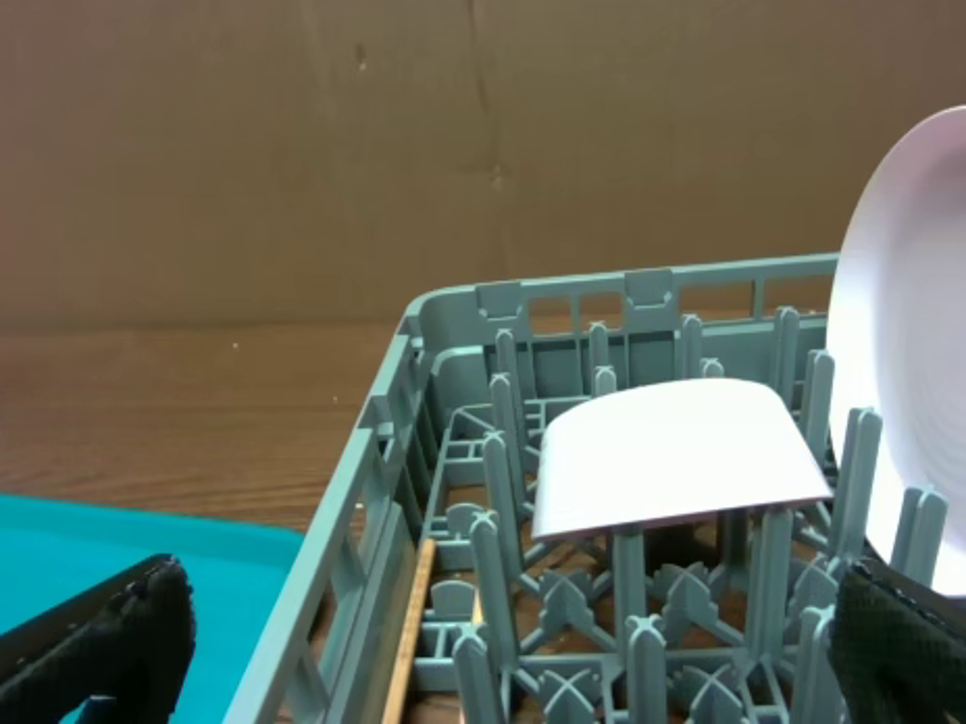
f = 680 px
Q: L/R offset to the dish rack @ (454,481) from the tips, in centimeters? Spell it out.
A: Left by four centimetres.
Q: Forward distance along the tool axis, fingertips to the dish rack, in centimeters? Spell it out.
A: Twenty-seven centimetres.
